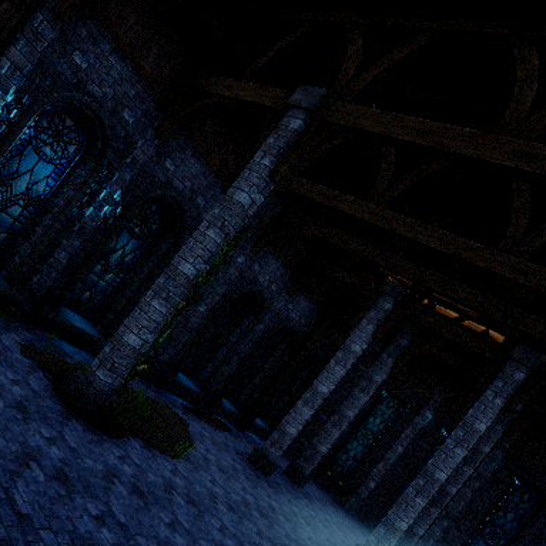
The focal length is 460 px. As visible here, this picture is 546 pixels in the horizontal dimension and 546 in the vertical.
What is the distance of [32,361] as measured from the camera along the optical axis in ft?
26.4

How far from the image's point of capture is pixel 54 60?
8762mm

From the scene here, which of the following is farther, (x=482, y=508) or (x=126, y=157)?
(x=482, y=508)

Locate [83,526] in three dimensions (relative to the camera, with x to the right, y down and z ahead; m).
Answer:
(-2.09, 2.80, 4.47)

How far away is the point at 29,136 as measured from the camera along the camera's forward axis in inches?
363

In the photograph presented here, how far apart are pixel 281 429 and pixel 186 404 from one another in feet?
11.4

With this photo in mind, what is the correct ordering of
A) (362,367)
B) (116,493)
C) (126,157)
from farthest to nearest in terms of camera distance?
(362,367) → (126,157) → (116,493)

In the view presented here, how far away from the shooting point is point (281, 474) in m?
16.0

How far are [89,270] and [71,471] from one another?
605 centimetres

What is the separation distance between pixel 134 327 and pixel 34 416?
2.30 m

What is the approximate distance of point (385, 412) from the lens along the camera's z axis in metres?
21.2

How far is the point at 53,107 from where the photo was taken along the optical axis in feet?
30.8

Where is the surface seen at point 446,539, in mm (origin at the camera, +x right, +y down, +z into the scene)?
(6783, 10490, 17591)

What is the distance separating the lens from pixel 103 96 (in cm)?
966

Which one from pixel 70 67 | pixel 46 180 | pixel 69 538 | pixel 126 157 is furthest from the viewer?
pixel 126 157

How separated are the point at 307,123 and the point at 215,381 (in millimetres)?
10305

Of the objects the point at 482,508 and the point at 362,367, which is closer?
the point at 482,508

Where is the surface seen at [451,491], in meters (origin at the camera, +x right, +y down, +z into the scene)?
(5.48, 6.81, 14.15)

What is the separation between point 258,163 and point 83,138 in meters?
4.29

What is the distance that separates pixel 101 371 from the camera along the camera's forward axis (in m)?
7.58

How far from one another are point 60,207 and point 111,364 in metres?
4.12

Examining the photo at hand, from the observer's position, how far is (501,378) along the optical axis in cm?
1253

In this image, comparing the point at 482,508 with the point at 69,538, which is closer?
the point at 69,538
